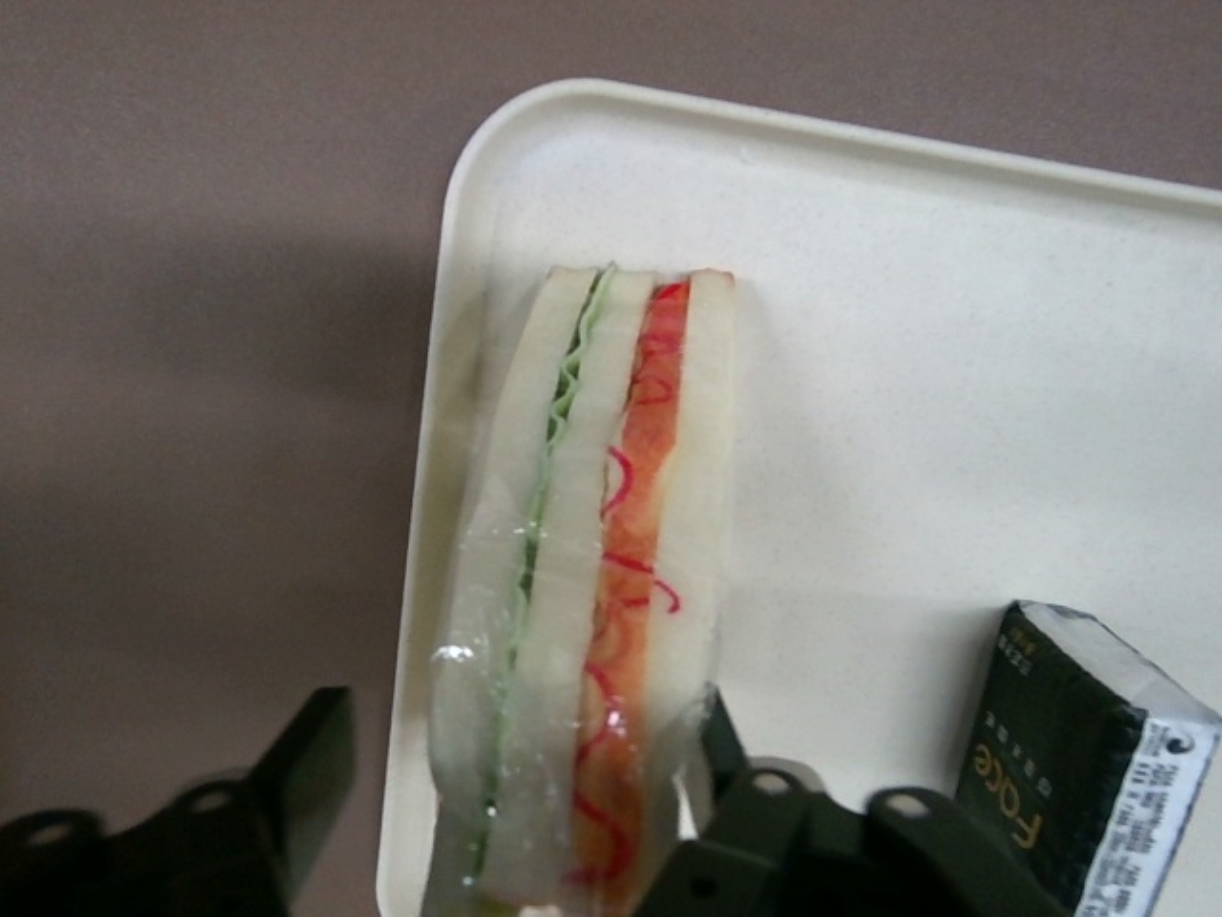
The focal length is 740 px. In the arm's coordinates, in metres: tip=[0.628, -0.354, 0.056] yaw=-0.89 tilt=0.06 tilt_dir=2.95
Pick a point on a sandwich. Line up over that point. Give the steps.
Sandwich: pixel (594, 612)
Going straight down, the gripper lands at: (561, 705)
Gap right in the picture ~ 0.011 m
Gap up in the picture ~ 0.035 m
Picture right, in the arm's axes = (cos(yaw), sin(yaw)) = (cos(-0.89), sin(-0.89)) = (0.629, -0.777)
Picture up, in the arm's axes = (-sin(yaw), cos(yaw)) = (0.777, 0.629)
Move = gap right * picture right + gap up * picture up = 0.011 * (0.629, -0.777) + 0.035 * (0.777, 0.629) = (0.034, 0.013) m
Target = tip + move = (0.628, -0.354) + (0.034, 0.013) = (0.662, -0.341) m
Distance to move = sqrt(0.034**2 + 0.013**2) = 0.036 m
Lined up already (within 0.02 m)? 0.036 >= 0.02, so no
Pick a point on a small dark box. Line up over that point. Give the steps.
Small dark box: pixel (1081, 755)
Going straight down, the gripper lands at: (561, 705)
Gap right in the picture ~ 0.115 m
Gap up in the picture ~ -0.012 m
Picture right, in the arm's axes = (cos(yaw), sin(yaw)) = (cos(-0.89), sin(-0.89)) = (0.629, -0.777)
Picture up, in the arm's axes = (-sin(yaw), cos(yaw)) = (0.777, 0.629)
Move = gap right * picture right + gap up * picture up = 0.115 * (0.629, -0.777) + (-0.012) * (0.777, 0.629) = (0.063, -0.097) m
Target = tip + move = (0.628, -0.354) + (0.063, -0.097) = (0.691, -0.451) m
Distance to move = sqrt(0.063**2 + (-0.097)**2) = 0.116 m
Lined up already (within 0.02 m)? 0.116 >= 0.02, so no
